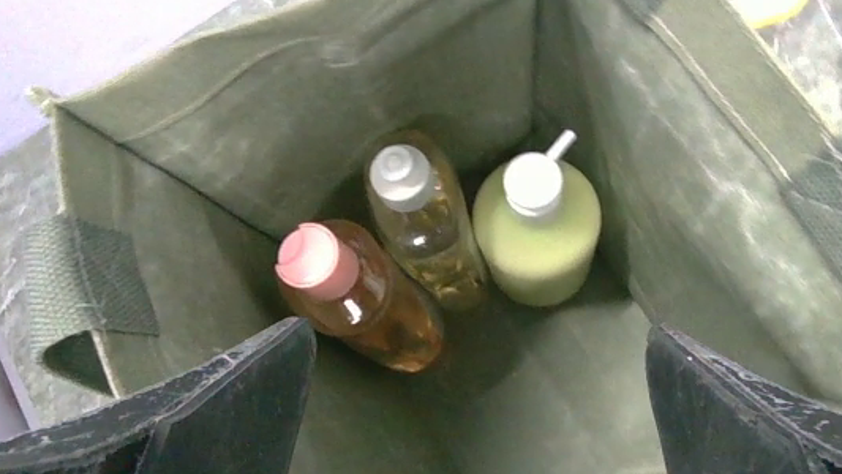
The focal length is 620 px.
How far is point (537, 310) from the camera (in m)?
0.464
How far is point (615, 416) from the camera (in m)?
0.439
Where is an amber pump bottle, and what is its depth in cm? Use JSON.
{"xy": [413, 188], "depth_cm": 30.6}
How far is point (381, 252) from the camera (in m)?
0.325
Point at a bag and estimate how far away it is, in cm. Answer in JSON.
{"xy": [525, 8], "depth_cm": 30.5}
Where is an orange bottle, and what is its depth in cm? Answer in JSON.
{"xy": [338, 280], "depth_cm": 28.7}
